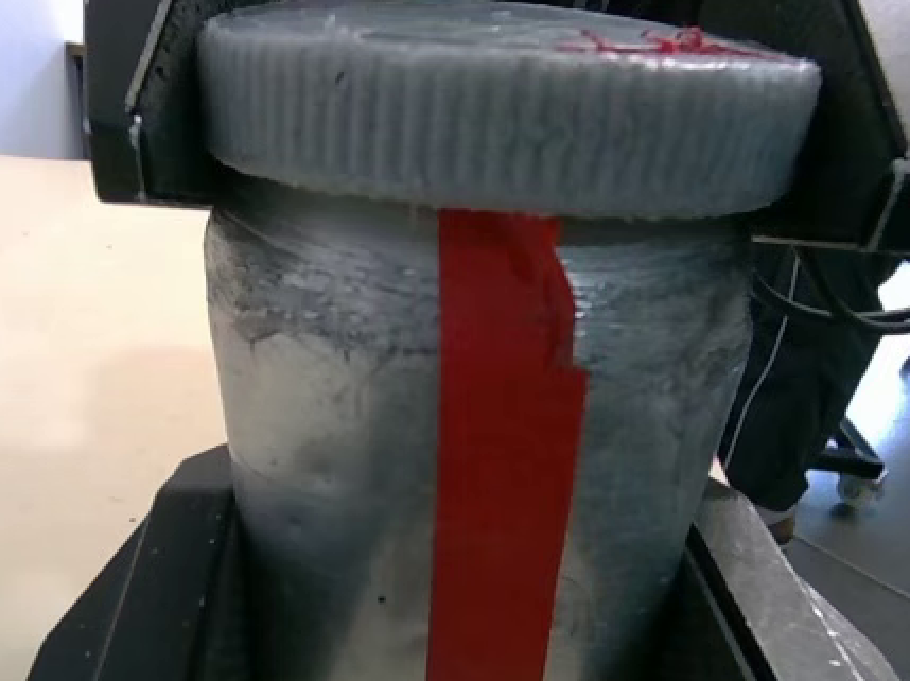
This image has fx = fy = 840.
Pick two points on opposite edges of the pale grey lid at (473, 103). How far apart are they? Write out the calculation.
True span ≈ 4.3 cm
Edges: (205, 87), (806, 125)
Apparent span = √((806 − 205)² + (125 − 87)²) = 602 px
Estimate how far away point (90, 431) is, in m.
0.311
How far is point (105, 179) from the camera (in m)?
0.057
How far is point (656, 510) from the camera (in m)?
0.064
